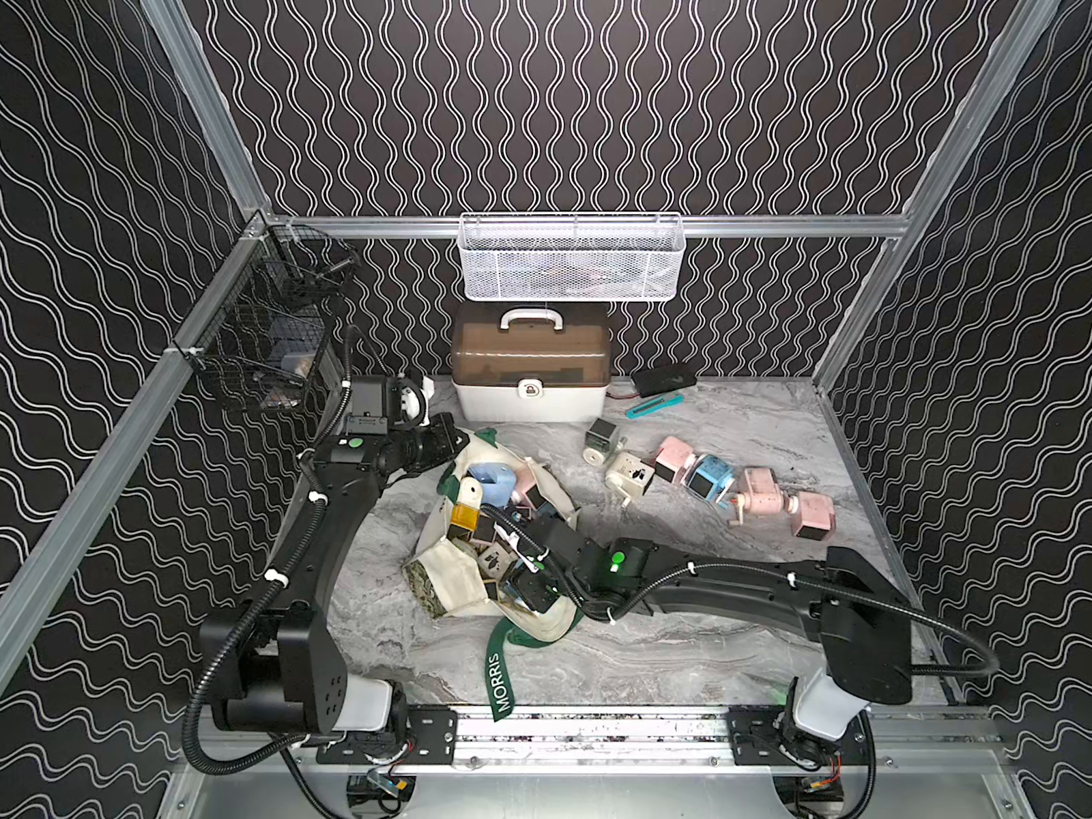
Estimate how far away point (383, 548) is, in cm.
95.8
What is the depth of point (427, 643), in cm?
85.1
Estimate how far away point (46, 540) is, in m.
0.534
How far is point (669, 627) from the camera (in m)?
0.864
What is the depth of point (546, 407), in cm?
110.1
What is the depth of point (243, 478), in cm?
91.0
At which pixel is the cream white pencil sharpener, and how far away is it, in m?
(627, 475), 1.003 m
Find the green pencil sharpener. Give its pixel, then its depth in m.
(601, 437), 1.015 m
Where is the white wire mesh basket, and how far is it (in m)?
(607, 256), 1.035 m
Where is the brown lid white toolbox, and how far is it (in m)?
(527, 362), 1.086 m
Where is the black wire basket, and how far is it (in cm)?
(259, 342), 95.3 cm
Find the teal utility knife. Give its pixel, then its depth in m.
(648, 406), 1.170 m
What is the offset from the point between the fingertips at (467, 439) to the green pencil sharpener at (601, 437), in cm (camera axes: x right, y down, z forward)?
23.6, -0.1, 18.1
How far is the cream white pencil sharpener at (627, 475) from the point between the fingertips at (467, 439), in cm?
34.0
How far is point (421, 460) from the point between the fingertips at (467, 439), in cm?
12.8
